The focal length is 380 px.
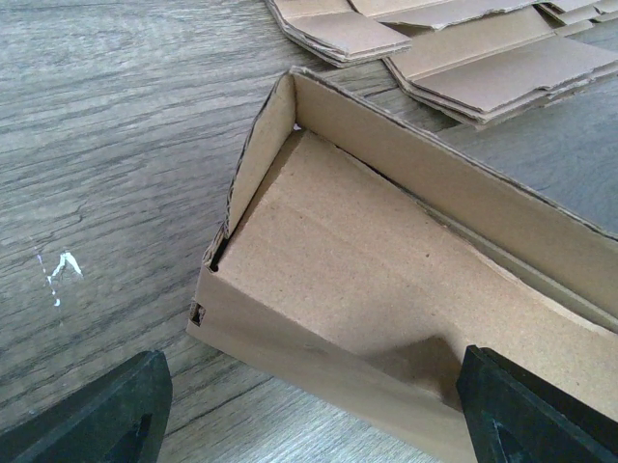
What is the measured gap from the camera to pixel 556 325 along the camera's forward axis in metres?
0.110

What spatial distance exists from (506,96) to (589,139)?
0.126 m

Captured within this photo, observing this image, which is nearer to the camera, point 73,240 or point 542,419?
point 542,419

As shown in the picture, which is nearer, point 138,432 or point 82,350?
point 138,432

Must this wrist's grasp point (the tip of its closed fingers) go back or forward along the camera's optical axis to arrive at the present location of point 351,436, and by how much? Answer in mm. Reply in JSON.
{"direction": "forward", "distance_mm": 76}

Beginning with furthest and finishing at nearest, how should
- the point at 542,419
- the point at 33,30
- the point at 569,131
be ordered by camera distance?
1. the point at 569,131
2. the point at 33,30
3. the point at 542,419

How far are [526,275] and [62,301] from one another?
175mm

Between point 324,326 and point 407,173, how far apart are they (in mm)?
46

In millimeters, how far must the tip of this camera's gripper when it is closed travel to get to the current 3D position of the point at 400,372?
21

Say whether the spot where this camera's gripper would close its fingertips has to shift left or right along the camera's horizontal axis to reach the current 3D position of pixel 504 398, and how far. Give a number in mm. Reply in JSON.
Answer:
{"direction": "right", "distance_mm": 36}

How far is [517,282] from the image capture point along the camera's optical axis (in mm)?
110

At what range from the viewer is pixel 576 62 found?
10.78 inches

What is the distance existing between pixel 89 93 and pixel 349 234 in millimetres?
169

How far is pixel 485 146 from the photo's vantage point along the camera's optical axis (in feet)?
0.860

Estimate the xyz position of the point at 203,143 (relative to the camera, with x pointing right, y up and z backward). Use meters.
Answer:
(-0.058, 0.049, -0.200)

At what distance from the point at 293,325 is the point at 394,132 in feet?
0.176

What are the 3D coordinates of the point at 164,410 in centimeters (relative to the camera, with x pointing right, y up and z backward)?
(-3.6, -4.3, -9.1)

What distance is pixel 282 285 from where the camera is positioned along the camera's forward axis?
0.093 metres

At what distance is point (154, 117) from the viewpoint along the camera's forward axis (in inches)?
7.75

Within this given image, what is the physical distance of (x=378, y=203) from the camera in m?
0.107

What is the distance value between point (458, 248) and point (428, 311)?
2.1cm

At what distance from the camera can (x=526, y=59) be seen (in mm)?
279

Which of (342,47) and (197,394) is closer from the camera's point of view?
(197,394)

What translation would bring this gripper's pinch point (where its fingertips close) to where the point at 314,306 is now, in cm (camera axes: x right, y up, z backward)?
(0.0, 1.7, 0.2)

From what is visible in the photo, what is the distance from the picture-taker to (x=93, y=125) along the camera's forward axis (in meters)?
0.186

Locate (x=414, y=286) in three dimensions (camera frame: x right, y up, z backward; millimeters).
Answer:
(27, -14, -102)

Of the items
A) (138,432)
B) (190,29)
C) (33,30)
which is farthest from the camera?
(190,29)
